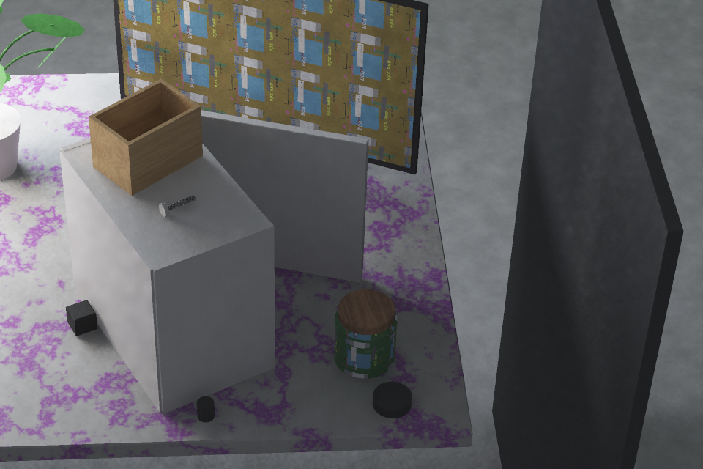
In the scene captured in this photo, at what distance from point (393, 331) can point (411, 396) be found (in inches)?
3.67

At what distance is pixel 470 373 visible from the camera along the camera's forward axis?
12.115 feet

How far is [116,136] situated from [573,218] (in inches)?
31.74

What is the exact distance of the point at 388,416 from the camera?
2371 millimetres

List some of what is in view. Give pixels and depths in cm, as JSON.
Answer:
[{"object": "bin", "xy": [151, 147], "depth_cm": 227.8}, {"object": "jar", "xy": [365, 333], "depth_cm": 236.6}]

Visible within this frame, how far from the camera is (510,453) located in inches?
132.96

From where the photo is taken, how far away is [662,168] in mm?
2209

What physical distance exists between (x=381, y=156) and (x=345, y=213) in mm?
190

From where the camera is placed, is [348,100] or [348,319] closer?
[348,319]

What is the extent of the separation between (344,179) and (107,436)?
49.3 cm

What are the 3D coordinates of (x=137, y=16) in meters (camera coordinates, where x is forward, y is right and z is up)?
(2.646, -0.331, 0.337)

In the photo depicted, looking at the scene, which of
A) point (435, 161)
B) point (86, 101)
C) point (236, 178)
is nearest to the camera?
point (236, 178)

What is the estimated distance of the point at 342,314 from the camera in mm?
2378

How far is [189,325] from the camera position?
228.8 centimetres

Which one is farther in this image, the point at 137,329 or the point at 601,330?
the point at 601,330

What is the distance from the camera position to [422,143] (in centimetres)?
283.4

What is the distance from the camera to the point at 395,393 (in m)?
2.386

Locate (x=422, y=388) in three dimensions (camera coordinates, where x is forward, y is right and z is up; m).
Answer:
(2.418, 0.101, -0.217)
